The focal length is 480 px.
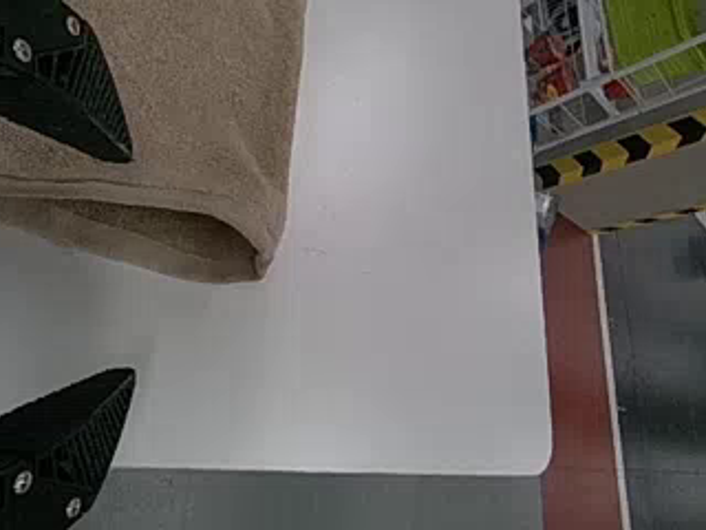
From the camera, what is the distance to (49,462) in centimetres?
13.0

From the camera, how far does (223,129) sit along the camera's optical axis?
264mm

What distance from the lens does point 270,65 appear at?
303mm

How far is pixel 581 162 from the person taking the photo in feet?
7.60

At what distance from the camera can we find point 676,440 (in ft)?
11.26

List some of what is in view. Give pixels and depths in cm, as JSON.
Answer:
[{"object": "towel", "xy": [206, 89], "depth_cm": 26.9}]

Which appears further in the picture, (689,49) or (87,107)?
(689,49)

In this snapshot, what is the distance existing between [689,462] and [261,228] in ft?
14.07

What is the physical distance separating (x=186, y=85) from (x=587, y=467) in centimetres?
276.8

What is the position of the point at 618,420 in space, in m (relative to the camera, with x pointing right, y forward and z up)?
(1.511, 2.845, -0.889)

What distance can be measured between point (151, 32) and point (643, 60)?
5.295ft

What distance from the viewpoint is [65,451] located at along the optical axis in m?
0.14

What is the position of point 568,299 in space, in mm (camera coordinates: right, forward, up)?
(1172, 2715, -187)

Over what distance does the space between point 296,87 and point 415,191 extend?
0.482 ft

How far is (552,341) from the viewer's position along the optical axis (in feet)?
8.14

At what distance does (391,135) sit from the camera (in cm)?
40.4

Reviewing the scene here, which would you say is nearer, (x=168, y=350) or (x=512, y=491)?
(x=168, y=350)

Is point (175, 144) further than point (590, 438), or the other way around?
point (590, 438)
